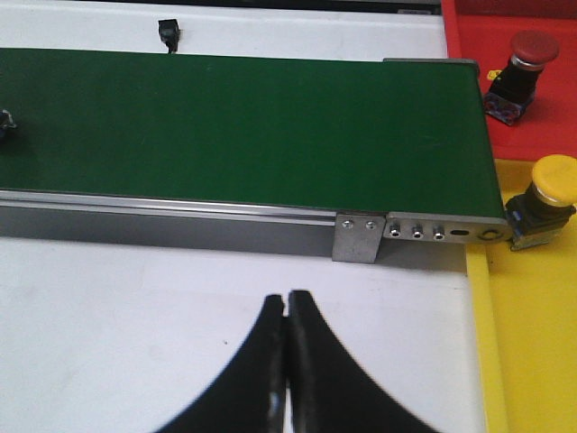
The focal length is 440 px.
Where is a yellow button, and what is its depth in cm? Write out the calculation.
Pixel: (554, 170)
Edge pixels: (554, 154), (554, 205)
Size in pixels = 205 - 154 = 51 px
True size ≈ 3.4 cm
Depth = focal length × true size / size in pixels = 440 × 3.4 / 51 = 29.3 cm
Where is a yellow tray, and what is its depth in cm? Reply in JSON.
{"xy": [524, 289], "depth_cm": 32.6}
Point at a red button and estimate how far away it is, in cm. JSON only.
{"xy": [535, 47], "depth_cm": 35.1}
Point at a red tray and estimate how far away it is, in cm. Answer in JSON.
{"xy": [481, 27], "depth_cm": 48.3}
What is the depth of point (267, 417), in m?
0.064
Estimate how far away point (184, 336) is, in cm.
31.8
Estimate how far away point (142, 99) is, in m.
0.352
